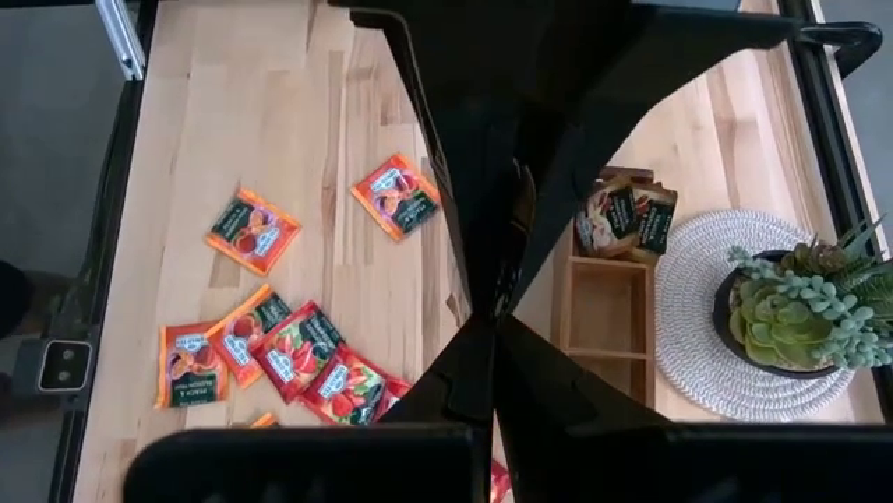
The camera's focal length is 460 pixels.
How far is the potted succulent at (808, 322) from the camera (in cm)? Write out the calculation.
Actual span: about 9.9 cm
Edge pixels: (794, 248), (818, 375)
Span in pixels = sqrt((818 - 794)^2 + (375 - 248)^2) = 129 px
Distance = focal length * actual span / span in pixels = 460 * 9.9 / 129 = 35.3 cm
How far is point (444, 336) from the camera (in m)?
0.426
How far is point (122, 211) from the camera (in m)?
0.468
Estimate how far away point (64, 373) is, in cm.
39.5
